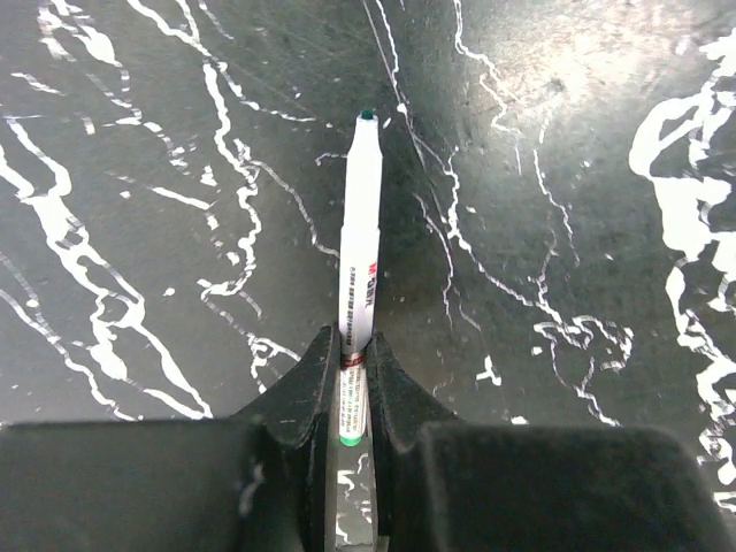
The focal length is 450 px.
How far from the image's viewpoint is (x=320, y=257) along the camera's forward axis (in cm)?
15.0

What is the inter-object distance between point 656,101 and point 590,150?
0.02m

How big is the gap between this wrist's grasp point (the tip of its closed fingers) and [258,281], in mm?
39

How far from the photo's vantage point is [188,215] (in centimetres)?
14.5

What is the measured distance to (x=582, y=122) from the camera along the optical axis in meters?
0.12

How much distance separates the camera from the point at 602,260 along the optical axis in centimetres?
14.0

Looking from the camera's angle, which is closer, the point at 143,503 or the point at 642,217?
the point at 143,503

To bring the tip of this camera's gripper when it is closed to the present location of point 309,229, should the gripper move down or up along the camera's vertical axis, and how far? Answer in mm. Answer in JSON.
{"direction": "up", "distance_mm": 35}

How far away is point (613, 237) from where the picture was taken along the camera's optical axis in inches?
5.29

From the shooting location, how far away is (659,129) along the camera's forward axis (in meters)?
0.11

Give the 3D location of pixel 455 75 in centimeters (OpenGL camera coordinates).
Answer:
(2.4, 5.1, -11.2)

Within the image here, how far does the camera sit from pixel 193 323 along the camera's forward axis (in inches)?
6.88

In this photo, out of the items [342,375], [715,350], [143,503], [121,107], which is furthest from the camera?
[715,350]

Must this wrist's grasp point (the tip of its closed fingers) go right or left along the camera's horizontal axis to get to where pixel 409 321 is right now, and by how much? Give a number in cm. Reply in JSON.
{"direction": "right", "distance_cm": 2.0}

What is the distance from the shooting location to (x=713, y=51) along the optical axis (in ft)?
0.34

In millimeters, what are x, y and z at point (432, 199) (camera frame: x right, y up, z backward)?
(21, 23, -133)

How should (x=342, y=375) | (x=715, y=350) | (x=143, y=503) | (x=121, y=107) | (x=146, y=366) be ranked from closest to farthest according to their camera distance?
(x=143, y=503), (x=342, y=375), (x=121, y=107), (x=715, y=350), (x=146, y=366)

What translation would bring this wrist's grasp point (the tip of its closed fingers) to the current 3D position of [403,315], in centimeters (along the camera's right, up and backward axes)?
(1.7, 0.6, -1.2)

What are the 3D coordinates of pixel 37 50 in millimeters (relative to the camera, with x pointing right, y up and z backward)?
(-85, 61, -118)

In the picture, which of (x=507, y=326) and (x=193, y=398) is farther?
(x=193, y=398)

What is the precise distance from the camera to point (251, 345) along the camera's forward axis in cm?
17.8

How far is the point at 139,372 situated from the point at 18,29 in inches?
5.22

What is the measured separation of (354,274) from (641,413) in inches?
5.56

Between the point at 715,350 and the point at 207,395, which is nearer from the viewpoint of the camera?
the point at 715,350

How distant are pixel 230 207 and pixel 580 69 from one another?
4.07 inches

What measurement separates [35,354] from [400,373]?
17.9 cm

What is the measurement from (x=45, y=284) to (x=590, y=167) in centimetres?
19.1
